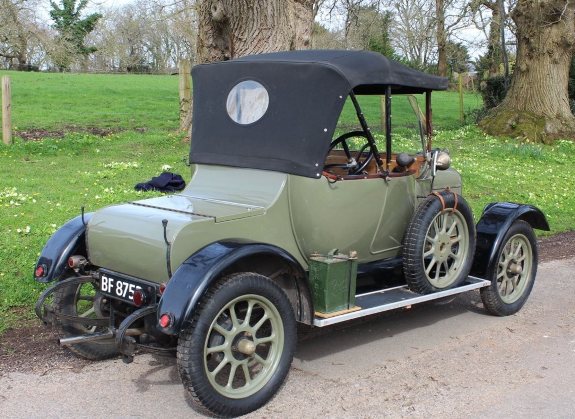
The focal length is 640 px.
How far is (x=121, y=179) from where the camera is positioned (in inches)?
344

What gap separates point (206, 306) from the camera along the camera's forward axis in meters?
3.38

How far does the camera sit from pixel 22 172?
9.13 m

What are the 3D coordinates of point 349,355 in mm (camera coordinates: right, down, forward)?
(436, 1030, 4491)

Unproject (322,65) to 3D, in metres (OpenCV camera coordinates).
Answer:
(0.23, -0.94, 4.20)

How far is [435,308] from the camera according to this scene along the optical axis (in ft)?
18.6

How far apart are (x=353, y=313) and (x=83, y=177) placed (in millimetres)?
5852

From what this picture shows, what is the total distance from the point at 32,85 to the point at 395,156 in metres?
23.6

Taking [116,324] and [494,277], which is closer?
[116,324]

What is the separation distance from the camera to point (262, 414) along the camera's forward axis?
3.62 m

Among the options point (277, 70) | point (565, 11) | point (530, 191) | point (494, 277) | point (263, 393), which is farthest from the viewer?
point (565, 11)

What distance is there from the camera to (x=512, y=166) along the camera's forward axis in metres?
11.9

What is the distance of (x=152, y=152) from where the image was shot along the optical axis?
11.1m

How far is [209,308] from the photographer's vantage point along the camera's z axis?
339cm

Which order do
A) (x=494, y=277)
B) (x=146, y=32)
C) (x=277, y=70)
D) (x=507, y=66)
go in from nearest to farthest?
1. (x=277, y=70)
2. (x=494, y=277)
3. (x=507, y=66)
4. (x=146, y=32)

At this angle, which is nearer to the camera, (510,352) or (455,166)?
(510,352)

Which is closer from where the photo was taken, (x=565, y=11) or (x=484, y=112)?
(x=565, y=11)

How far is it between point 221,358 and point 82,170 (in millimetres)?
6540

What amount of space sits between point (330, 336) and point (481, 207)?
4.93 m

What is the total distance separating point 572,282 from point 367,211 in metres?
3.10

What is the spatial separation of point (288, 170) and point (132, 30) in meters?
41.7

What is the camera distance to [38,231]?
20.3 feet

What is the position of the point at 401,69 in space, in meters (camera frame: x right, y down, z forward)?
(0.82, -1.00, 4.59)
